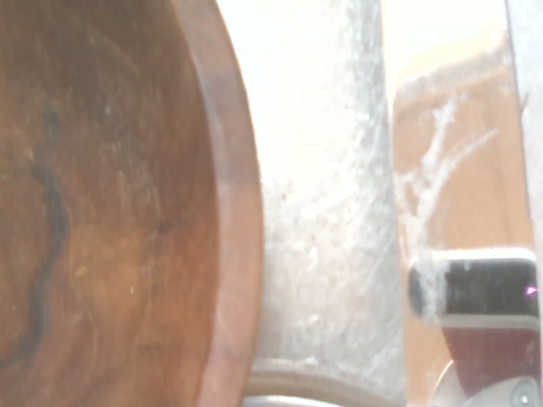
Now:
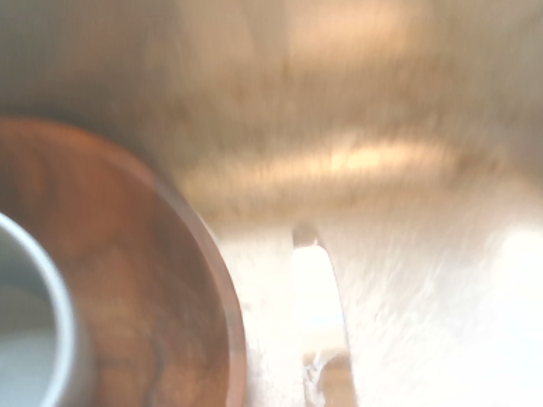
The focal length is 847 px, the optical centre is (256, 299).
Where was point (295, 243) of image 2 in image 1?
out of view
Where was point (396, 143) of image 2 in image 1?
out of view
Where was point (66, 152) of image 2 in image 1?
out of view
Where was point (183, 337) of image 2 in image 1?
[105, 160]
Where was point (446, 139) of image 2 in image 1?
out of view
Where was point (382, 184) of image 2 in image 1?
out of view
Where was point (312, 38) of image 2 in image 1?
out of view
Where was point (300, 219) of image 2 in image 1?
out of view
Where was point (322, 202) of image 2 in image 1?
out of view
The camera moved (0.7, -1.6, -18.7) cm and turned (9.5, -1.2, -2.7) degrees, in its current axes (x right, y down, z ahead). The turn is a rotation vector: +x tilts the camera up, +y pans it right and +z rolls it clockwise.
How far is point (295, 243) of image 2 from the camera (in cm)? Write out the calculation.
In image 1: out of view, so can't triangulate
Depth ≈ 35.9 cm
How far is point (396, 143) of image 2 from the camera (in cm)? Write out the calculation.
In image 1: out of view, so can't triangulate
Depth ≈ 36.1 cm
